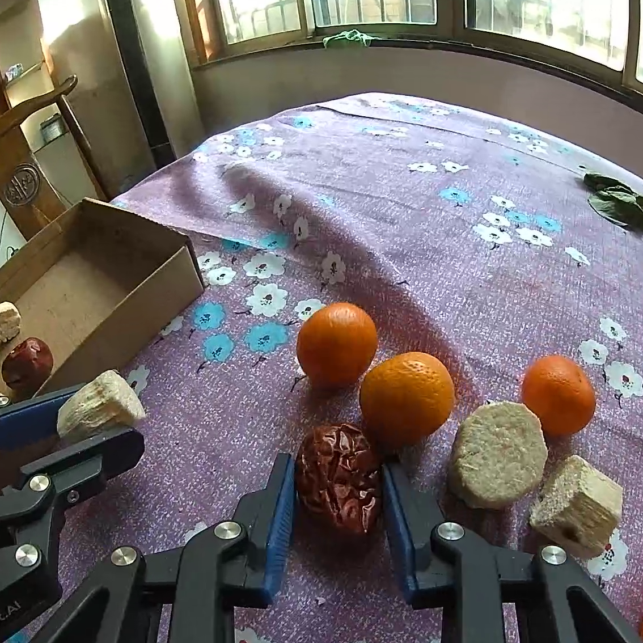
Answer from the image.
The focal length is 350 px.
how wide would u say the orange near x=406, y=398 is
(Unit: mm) Roughly 34mm
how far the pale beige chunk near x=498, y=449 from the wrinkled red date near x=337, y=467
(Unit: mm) Roughly 52mm
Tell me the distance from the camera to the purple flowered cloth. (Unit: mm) Roughly 216mm
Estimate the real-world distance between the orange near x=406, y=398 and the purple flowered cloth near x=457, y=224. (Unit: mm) Roughly 166mm
